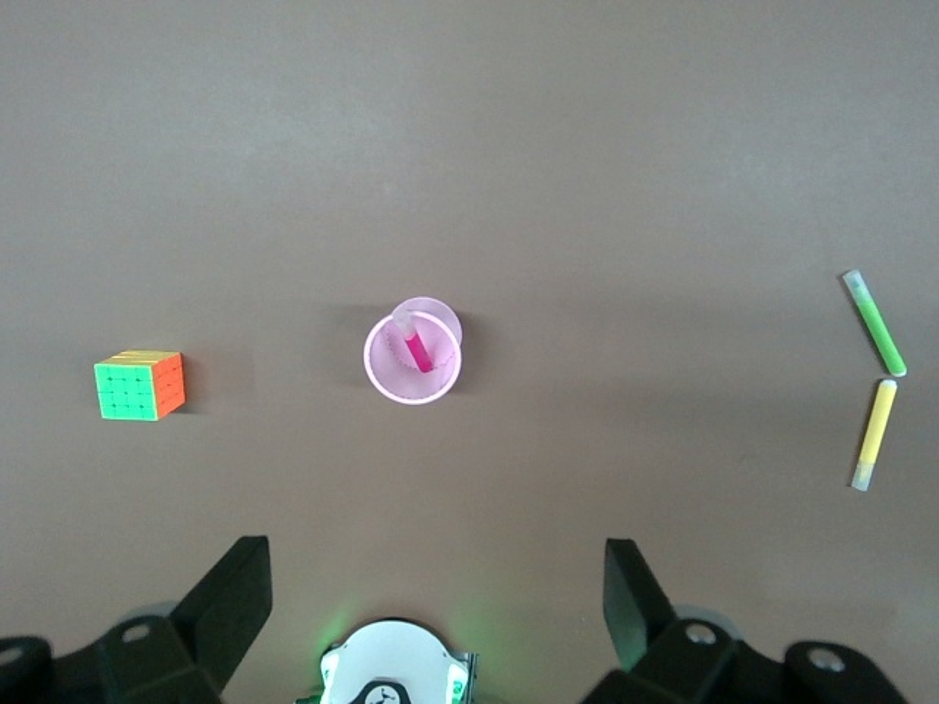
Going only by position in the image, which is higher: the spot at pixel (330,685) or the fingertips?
The fingertips.
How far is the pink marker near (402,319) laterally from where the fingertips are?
5.4 centimeters left.
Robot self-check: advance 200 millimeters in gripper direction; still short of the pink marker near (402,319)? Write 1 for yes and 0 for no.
1
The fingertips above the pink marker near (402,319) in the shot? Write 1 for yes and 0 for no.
0.
